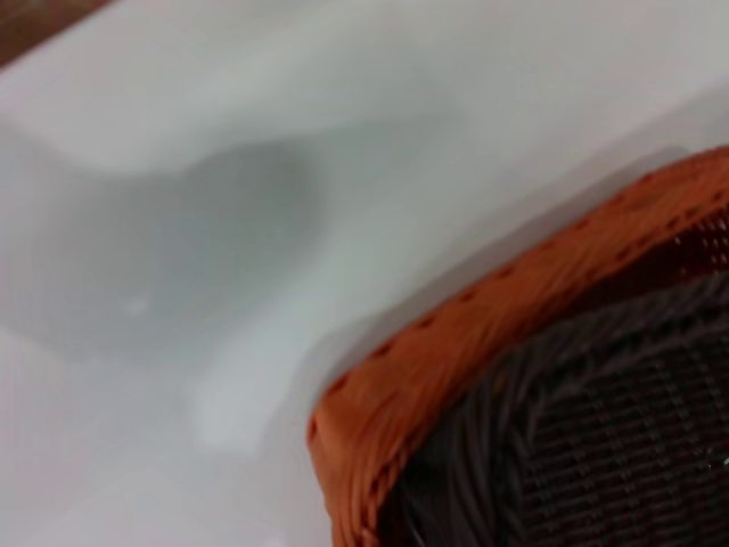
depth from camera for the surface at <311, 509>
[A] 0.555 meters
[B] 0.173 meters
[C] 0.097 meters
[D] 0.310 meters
D
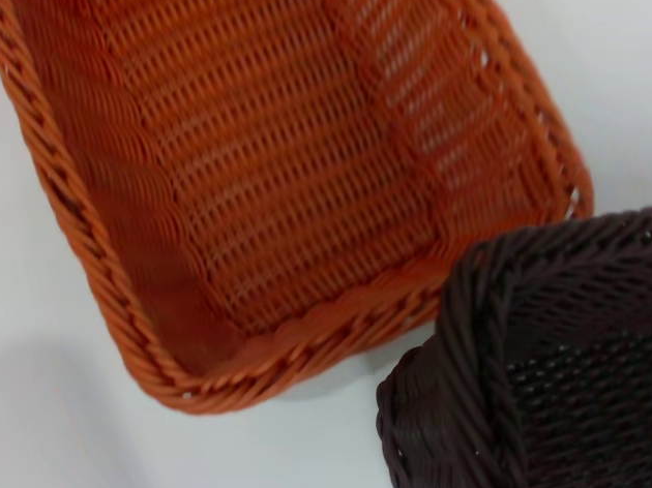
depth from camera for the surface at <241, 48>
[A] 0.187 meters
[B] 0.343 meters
B
